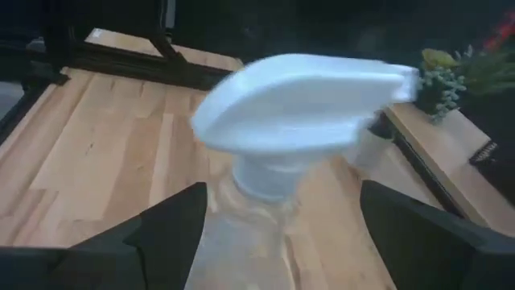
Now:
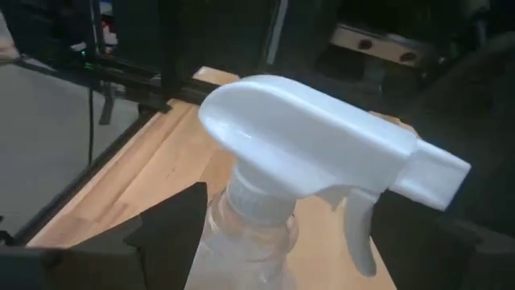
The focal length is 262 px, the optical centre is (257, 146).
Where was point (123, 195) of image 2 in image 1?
[35, 180]
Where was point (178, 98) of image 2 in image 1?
[74, 67]
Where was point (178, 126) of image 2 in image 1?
[83, 98]
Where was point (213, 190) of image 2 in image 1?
[143, 159]
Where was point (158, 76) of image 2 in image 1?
[40, 40]
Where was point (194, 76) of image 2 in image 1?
[87, 40]
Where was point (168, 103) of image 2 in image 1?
[63, 72]
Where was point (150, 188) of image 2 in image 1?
[69, 168]
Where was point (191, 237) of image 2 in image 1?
on the gripper
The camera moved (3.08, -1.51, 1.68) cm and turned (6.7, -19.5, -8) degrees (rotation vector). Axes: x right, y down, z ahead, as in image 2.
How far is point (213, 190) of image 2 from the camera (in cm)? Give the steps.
Match in image 1: (143, 159)
Lens distortion: small
Corrected for the turn = (143, 159) rotated by (-6.7, 19.5, 8) degrees = (235, 179)
Shift in x = 235 - 213 = 22 px
Pixels from centre = 235 - 257 = -22 px
Depth = (focal length * move right - pixels from centre * move ahead) / shift = (262 * 3.08 - (-22) * 1.68) / 22 = (806.96 - (-36.96)) / 22 = 843.92 / 22 = 38.4 cm
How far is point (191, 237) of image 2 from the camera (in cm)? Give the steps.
Match in image 1: it moves with the camera, so can't triangulate
Estimated depth ~ 8.8 cm
